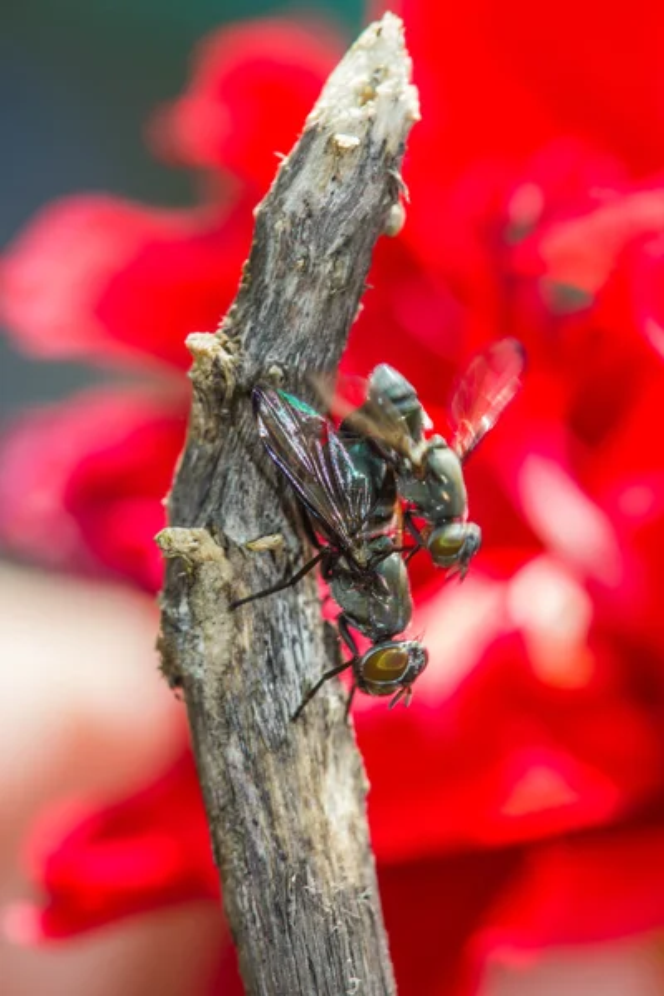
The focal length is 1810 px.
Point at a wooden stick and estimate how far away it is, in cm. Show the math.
Location: (218, 560)
Opposite edges: (264, 991), (371, 29)
Size in the image = √((371 - 264)² + (991 - 29)²) = 968 px
True size ≈ 2.2 cm
Distance = focal length · true size / size in the image = 1810 · 2.2 / 968 = 4.1 cm
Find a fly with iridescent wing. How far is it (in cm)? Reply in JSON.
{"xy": [347, 540], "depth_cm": 4.1}
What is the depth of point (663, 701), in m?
0.054
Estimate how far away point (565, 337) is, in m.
0.055
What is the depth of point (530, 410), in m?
0.054
